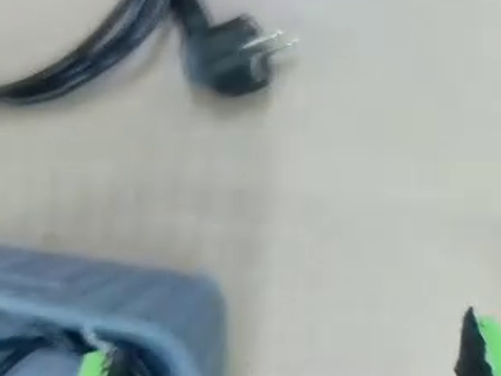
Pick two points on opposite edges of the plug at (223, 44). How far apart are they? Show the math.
Actual size ≈ 3.6 cm
Opposite edges: (205, 85), (236, 17)
Size in pixels = √((236 - 205)² + (85 - 17)²) = 75 px
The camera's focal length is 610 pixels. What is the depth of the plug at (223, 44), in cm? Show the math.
Depth = focal length · actual size / size in pixels = 610 · 3.6 / 75 = 29.3 cm
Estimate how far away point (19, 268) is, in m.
0.262
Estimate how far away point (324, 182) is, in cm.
31.1
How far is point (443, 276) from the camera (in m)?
0.313
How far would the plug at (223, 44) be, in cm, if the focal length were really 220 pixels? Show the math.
Depth = focal length · actual size / size in pixels = 220 · 3.6 / 75 = 10.6 cm
